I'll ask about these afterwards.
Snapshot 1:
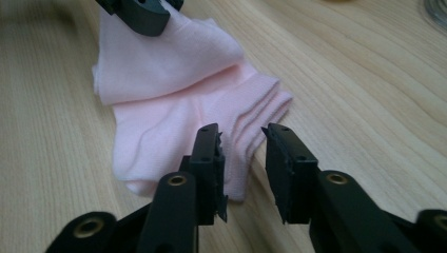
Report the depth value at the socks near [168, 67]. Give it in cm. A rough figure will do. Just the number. 12
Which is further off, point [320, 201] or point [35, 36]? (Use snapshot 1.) point [35, 36]
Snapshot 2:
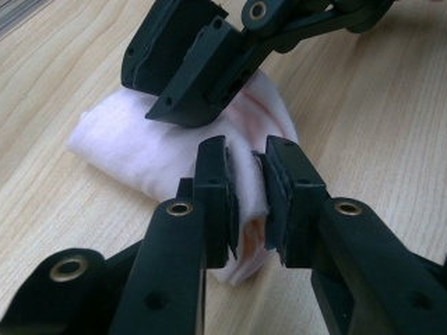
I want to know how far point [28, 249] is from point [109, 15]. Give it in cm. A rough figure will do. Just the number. 15
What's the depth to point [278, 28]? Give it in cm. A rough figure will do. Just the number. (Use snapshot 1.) 16
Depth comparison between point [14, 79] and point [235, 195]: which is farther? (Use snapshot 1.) point [14, 79]
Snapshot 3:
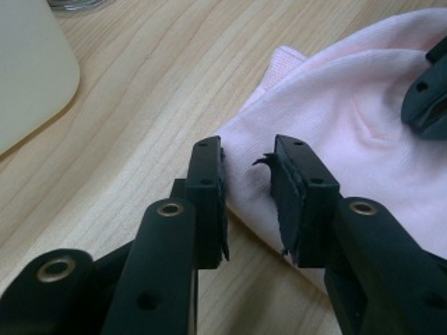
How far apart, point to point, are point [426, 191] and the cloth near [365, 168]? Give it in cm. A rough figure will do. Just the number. 2
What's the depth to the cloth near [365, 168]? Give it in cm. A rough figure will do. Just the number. 10
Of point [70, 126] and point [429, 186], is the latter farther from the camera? No.
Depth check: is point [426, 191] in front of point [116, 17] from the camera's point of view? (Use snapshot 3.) Yes.
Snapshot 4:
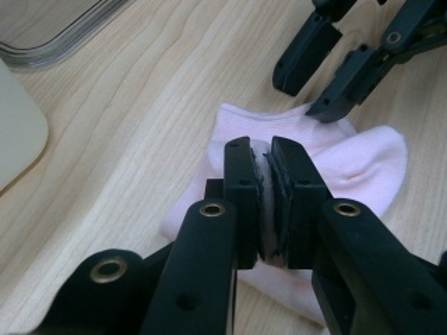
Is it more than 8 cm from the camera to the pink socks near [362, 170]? Yes.
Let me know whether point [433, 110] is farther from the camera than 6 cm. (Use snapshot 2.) Yes.
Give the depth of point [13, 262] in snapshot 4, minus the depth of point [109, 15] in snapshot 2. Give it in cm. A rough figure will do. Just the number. -5
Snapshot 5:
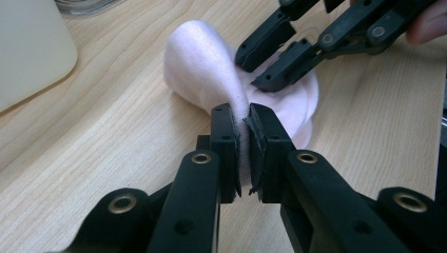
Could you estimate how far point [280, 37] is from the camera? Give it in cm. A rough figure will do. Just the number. 15
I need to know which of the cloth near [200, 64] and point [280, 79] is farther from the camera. point [280, 79]
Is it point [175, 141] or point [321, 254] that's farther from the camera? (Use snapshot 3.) point [175, 141]
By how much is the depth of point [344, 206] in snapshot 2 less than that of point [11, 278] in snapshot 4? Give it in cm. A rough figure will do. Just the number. 7
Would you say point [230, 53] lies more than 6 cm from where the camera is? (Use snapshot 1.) Yes.
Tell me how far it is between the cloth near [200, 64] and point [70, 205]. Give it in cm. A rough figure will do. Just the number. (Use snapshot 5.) 10
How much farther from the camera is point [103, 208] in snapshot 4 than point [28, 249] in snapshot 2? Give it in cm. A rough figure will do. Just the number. 3
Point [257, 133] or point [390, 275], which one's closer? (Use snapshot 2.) point [390, 275]
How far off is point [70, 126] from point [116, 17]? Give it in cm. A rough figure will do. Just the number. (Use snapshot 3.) 8
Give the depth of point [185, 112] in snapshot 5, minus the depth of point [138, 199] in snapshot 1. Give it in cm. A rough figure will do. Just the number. 4
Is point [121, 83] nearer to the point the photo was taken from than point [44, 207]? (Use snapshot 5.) No.
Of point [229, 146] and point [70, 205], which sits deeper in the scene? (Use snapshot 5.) point [70, 205]
